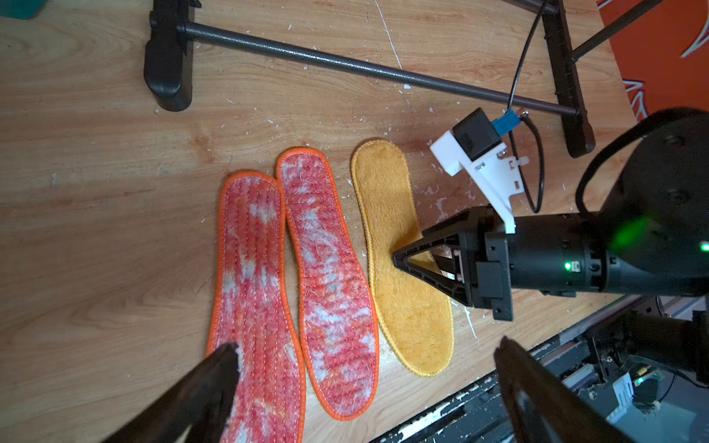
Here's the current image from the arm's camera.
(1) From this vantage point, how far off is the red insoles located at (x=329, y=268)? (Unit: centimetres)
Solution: It's 24.2 cm away.
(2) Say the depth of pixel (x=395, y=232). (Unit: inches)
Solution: Estimated at 10.9 in.
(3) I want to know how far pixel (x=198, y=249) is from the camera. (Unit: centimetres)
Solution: Maybe 21.3 cm.
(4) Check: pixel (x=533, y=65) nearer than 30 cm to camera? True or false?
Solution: False.
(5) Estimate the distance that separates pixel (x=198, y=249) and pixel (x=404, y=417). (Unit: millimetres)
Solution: It comes to 246 mm.
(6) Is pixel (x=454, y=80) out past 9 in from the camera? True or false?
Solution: True.
